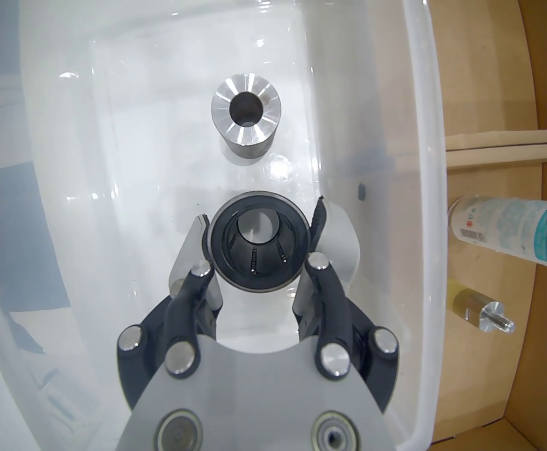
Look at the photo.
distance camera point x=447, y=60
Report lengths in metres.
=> Looks like 0.149 m.
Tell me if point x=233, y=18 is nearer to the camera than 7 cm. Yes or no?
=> no
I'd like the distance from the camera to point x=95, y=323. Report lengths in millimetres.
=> It's 175 mm away.
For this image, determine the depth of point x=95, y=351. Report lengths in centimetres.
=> 17.9 cm from the camera.
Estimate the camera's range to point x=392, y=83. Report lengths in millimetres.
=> Close to 78 mm.
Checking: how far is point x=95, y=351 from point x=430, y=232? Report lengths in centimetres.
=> About 27.2 cm apart.
